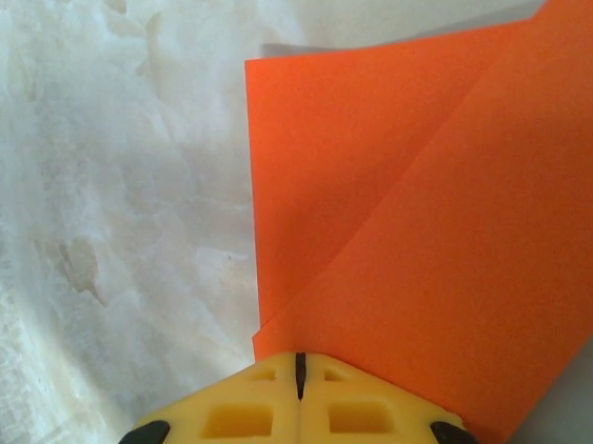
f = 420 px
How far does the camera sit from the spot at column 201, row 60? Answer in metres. It's 0.101 metres away.
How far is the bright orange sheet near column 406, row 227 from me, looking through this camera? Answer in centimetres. About 7.1 centimetres.
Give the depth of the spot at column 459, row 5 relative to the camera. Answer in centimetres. Roughly 6.0 centimetres from the viewpoint.
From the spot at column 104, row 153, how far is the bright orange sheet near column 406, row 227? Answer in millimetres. My estimate is 115 millimetres.
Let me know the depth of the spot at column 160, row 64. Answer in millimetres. 113 millimetres or so.
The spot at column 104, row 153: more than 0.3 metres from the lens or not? No.
